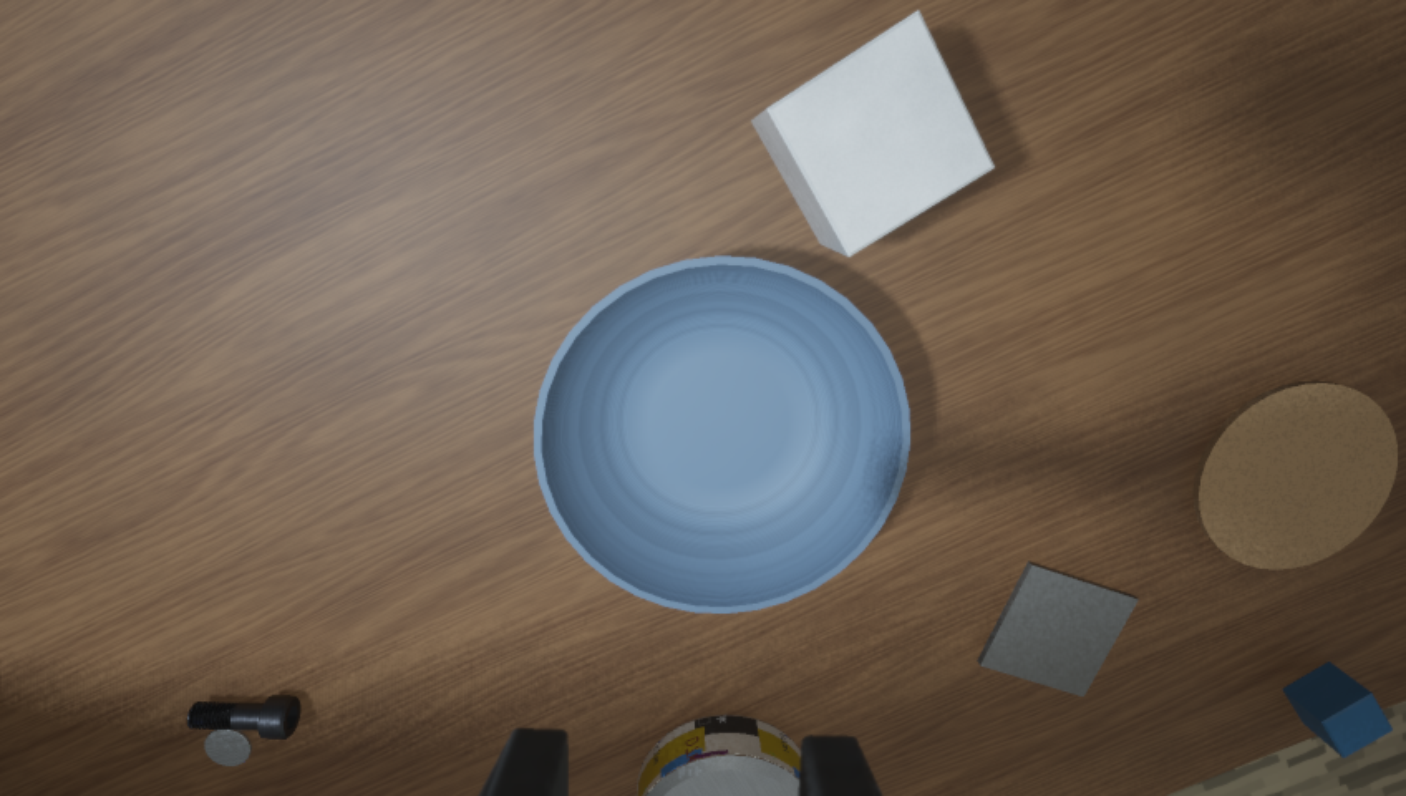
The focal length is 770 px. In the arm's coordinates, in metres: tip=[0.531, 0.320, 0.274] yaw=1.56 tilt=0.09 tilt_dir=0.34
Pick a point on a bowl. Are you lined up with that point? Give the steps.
Bowl: at (722, 435)
Where the gripper would land: (678, 421)
Gap right in the image ~ 0.019 m
Gap up in the image ~ -0.005 m
Image right, in the arm's axes = (cos(yaw), sin(yaw)) = (cos(1.56), sin(1.56)) = (0.011, 1.000)
Image up, in the arm's axes = (-sin(yaw), cos(yaw)) = (-1.000, 0.011)
Move = gap right * image right + gap up * image up = 0.019 * (0.011, 1.000) + (-0.005) * (-1.000, 0.011) = (0.005, 0.019) m
New position = tip + move = (0.531, 0.320) + (0.005, 0.019) = (0.536, 0.339) m
Distance to move = sqrt(0.005**2 + 0.019**2) = 0.01965 m
Lined up (within 0.02 m)? 0.01965 < 0.02, so yes
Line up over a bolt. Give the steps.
Bolt: at (249, 715)
Where the gripper would land: (678, 421)
Gap right in the image ~ -0.189 m
Gap up in the image ~ -0.139 m
Image right, in the arm's axes = (cos(yaw), sin(yaw)) = (cos(1.56), sin(1.56)) = (0.011, 1.000)
Image up, in the arm's axes = (-sin(yaw), cos(yaw)) = (-1.000, 0.011)
Move = gap right * image right + gap up * image up = -0.189 * (0.011, 1.000) + (-0.139) * (-1.000, 0.011) = (0.137, -0.191) m
New position = tip + move = (0.531, 0.320) + (0.137, -0.191) = (0.668, 0.129) m
Distance to move = sqrt(0.137**2 + (-0.191)**2) = 0.235 m
Lined up already (within 0.02 m)? 0.235 >= 0.02, so no
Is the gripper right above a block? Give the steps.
Block: at (874, 138)
Where the gripper would land: (678, 421)
Gap right in the image ~ 0.060 m
Gap up in the image ~ 0.113 m
Image right, in the arm's axes = (cos(yaw), sin(yaw)) = (cos(1.56), sin(1.56)) = (0.011, 1.000)
Image up, in the arm's axes = (-sin(yaw), cos(yaw)) = (-1.000, 0.011)
Move = gap right * image right + gap up * image up = 0.060 * (0.011, 1.000) + 0.113 * (-1.000, 0.011) = (-0.112, 0.061) m
New position = tip + move = (0.531, 0.320) + (-0.112, 0.061) = (0.419, 0.381) m
Distance to move = sqrt((-0.112)**2 + 0.061**2) = 0.128 m
Lined up (within 0.02 m)? 0.128 >= 0.02, so no
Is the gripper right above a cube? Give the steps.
Cube: at (1337, 708)
Where the gripper would land: (678, 421)
Gap right in the image ~ 0.305 m
Gap up in the image ~ -0.125 m
Image right, in the arm's axes = (cos(yaw), sin(yaw)) = (cos(1.56), sin(1.56)) = (0.011, 1.000)
Image up, in the arm's axes = (-sin(yaw), cos(yaw)) = (-1.000, 0.011)
Move = gap right * image right + gap up * image up = 0.305 * (0.011, 1.000) + (-0.125) * (-1.000, 0.011) = (0.128, 0.304) m
New position = tip + move = (0.531, 0.320) + (0.128, 0.304) = (0.659, 0.624) m
Distance to move = sqrt(0.128**2 + 0.304**2) = 0.330 m
Lined up (within 0.02 m)? 0.330 >= 0.02, so no
